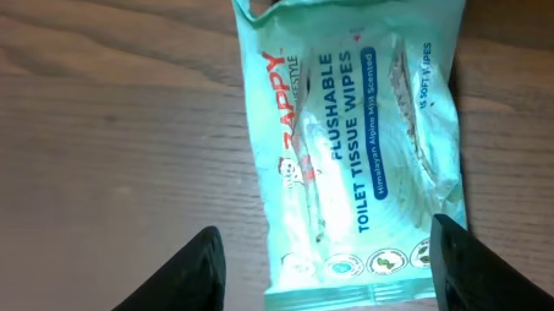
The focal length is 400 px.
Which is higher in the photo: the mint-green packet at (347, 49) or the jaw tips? the mint-green packet at (347, 49)
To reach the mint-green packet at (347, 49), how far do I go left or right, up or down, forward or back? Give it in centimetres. right 0.9, up 3.9, forward 4.1
